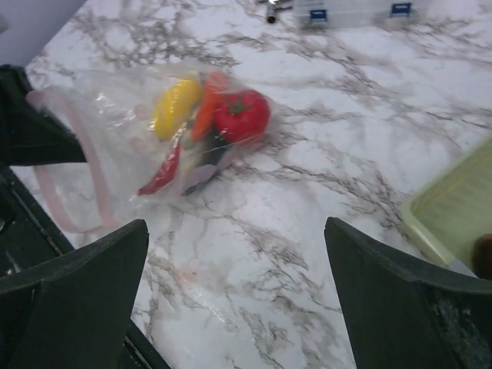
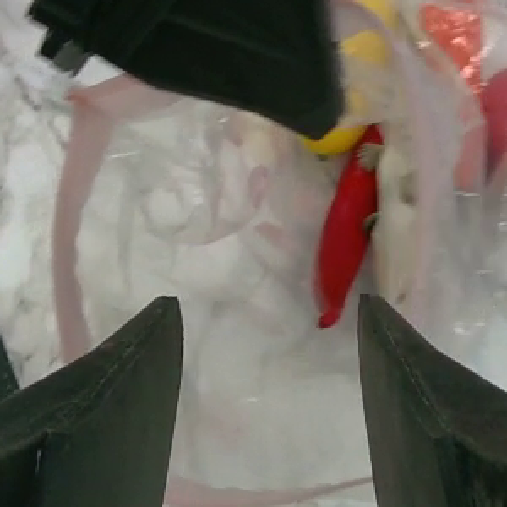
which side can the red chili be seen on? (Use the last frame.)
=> Right
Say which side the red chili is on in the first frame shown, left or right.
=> Left
